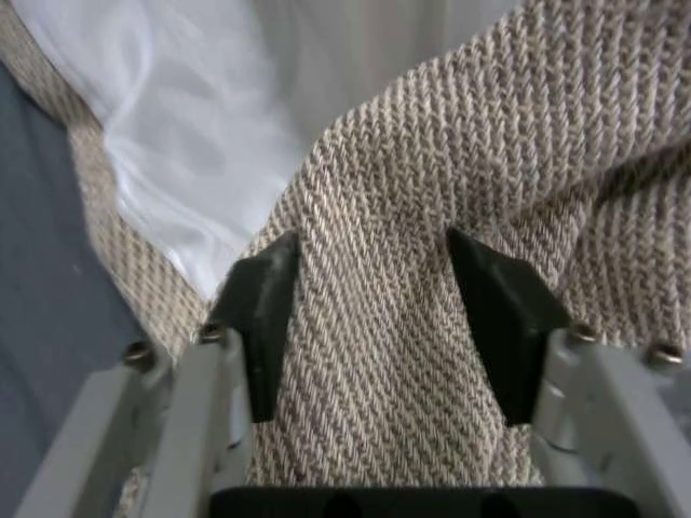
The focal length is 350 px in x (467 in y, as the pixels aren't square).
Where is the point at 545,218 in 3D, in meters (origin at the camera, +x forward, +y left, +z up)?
(0.139, -0.081, 0.013)

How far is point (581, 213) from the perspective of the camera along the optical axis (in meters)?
0.14

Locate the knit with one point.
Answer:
(432, 162)

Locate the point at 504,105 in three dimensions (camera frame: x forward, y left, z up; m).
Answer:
(0.123, -0.057, 0.041)

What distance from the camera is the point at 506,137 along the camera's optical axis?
4.91 inches

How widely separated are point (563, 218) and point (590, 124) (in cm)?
2.8

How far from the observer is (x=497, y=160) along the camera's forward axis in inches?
4.98

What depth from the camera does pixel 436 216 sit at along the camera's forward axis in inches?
5.31

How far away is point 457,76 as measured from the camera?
0.12 m

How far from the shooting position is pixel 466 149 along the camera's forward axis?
0.416 feet

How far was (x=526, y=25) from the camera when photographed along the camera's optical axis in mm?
118

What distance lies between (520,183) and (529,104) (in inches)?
0.82

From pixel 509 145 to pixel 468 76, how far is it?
24 mm

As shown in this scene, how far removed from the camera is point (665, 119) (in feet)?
0.42
